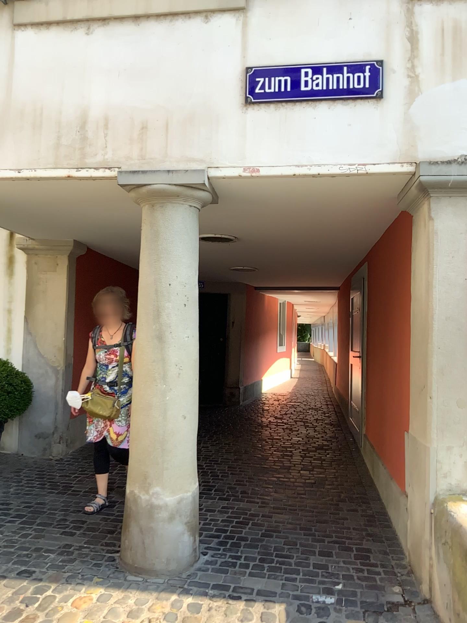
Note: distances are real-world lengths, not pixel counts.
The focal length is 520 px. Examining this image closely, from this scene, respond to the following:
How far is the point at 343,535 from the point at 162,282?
80.6 inches

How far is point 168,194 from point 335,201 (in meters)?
1.15

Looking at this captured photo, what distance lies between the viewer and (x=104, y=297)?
3.88 meters

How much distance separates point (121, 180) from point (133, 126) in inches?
13.4

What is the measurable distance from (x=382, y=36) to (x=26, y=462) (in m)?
4.35

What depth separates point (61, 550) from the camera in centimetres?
309

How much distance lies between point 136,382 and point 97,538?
1057 millimetres

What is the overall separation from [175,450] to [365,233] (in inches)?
97.6

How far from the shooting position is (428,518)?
2.65 meters

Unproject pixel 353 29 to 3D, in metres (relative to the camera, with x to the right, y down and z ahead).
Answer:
(0.64, -1.53, 2.84)

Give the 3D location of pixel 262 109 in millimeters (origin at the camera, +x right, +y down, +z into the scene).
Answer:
(156, -1110, 2893)

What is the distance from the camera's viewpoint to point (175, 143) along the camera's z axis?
2959 millimetres

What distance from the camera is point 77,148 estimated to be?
3.04 m

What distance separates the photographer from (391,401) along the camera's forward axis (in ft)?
13.1

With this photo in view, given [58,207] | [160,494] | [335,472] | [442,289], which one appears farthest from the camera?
[335,472]

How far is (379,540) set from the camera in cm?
340

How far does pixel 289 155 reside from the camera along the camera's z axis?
287 centimetres

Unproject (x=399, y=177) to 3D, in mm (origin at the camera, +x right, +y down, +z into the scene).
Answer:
(901, -723, 2859)

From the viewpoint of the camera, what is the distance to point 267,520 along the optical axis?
3.64m

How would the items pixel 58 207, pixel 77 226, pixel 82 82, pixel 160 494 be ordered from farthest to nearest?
1. pixel 77 226
2. pixel 58 207
3. pixel 82 82
4. pixel 160 494

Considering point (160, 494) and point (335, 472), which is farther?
point (335, 472)

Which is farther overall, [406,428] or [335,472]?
[335,472]
